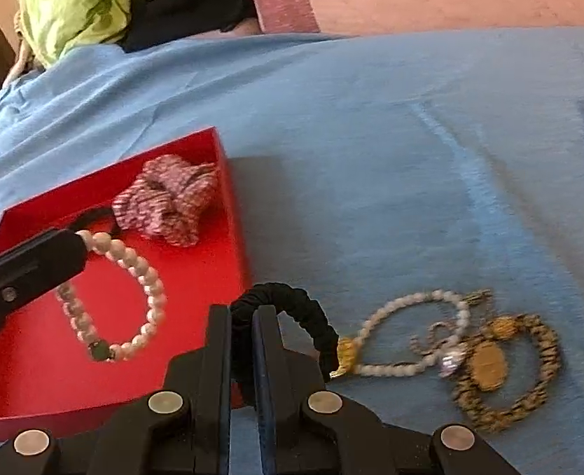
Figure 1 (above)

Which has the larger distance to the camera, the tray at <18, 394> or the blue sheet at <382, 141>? The blue sheet.
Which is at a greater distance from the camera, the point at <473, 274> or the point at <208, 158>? The point at <208, 158> is deeper.
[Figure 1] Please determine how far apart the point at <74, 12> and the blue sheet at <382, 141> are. I get 56.8cm.
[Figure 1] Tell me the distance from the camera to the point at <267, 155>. It's roughly 37.4cm from the lens.
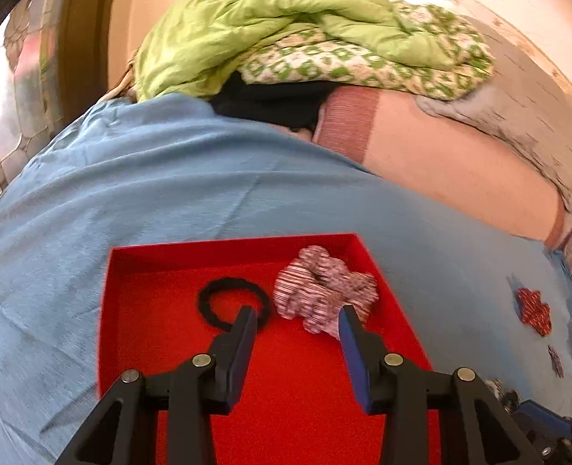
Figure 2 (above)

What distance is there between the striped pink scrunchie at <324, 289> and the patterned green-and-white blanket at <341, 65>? Close to 42.8cm.
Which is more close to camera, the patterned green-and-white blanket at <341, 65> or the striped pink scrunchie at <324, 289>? Closer: the striped pink scrunchie
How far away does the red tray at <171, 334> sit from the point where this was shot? 16.7cm.
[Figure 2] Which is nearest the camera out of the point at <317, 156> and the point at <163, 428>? The point at <163, 428> is nearer the lens.
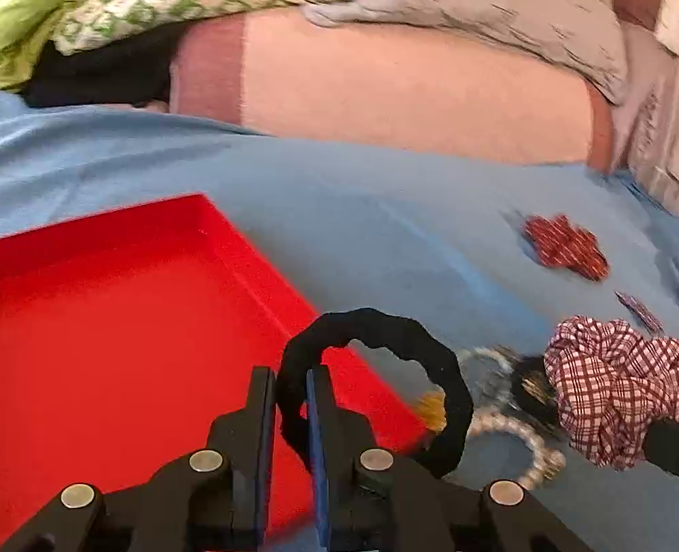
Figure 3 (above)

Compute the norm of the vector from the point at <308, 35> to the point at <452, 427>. ~55.8cm
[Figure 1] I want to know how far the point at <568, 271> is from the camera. I'd estimate 21.3cm.
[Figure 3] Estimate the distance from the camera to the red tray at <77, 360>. Close to 19.6cm.
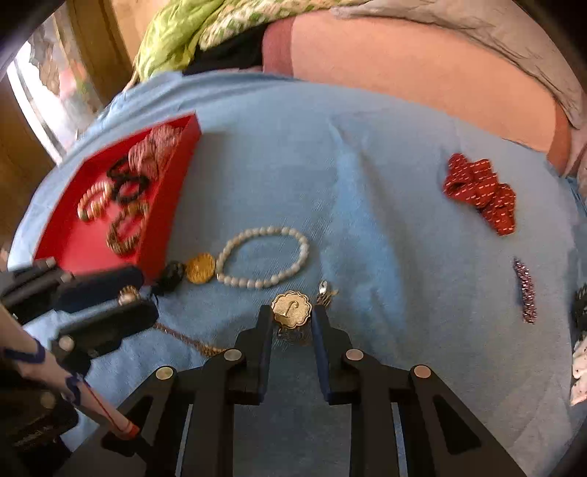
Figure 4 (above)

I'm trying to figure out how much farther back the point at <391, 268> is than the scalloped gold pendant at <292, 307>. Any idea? Estimated 2.2cm.
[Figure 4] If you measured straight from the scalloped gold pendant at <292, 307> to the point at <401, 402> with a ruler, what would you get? About 7.5cm, straight-line.
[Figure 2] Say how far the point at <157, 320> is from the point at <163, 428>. ~8.6cm
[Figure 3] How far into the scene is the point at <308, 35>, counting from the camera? Approximately 51.4cm.
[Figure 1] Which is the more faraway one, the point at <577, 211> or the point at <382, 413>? It would be the point at <577, 211>.
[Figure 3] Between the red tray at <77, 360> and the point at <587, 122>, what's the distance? 84.4cm or so.
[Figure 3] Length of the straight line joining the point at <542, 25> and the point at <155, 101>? About 66.0cm apart.
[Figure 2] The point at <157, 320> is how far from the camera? It's roughly 17.2cm from the lens.
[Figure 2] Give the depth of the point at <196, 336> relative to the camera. Estimated at 17.2cm.
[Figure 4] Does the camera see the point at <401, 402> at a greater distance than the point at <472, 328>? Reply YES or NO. NO
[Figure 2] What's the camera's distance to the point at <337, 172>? Somewhere near 41.5cm.
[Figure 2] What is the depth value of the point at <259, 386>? Maybe 15.4cm.
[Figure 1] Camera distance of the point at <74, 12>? Depth: 57.3cm.
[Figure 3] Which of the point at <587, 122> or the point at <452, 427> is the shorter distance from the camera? Should be the point at <452, 427>.
